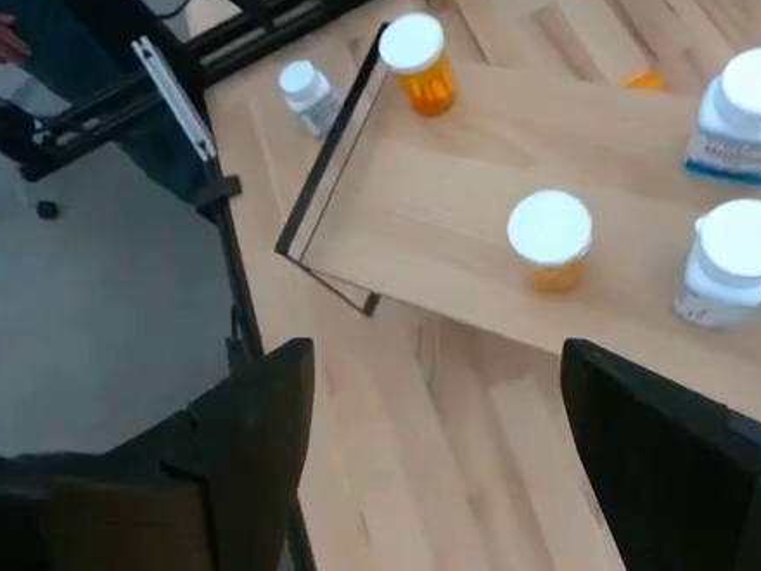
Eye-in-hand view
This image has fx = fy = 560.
the white cap at 552,218 or the white-capped bottle at 313,101 farther away - The white-capped bottle.
gripper opening for the white cap at 552,218 - 4.5 centimeters.
